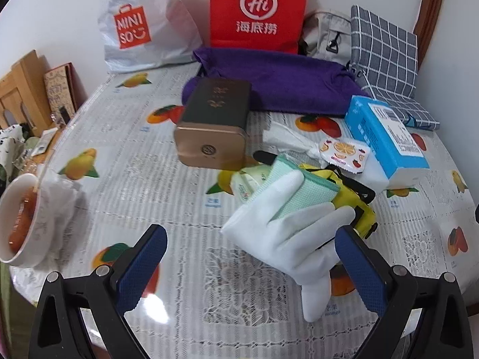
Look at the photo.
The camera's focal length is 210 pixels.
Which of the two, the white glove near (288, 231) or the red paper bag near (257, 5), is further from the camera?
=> the red paper bag
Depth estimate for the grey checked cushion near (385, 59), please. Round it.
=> approx. 40 centimeters
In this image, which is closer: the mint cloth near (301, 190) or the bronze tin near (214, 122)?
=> the mint cloth
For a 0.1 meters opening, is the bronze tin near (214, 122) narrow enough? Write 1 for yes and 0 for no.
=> 1
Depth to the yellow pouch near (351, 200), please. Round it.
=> approx. 19 centimeters
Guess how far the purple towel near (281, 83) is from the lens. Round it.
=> approx. 40 centimeters
